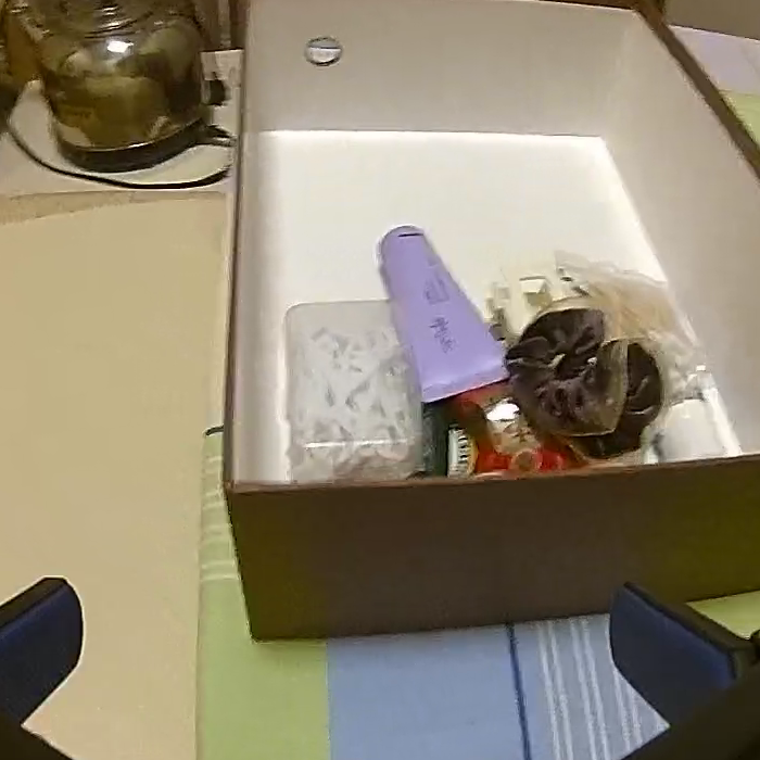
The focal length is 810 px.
**Question:** Which side of the purple tube is the kettle not on, right or left?
**Answer:** right

**Question:** Which direction should the kettle be nudged, right or left, to bring it sideways toward the purple tube in the picture?
**Answer:** right

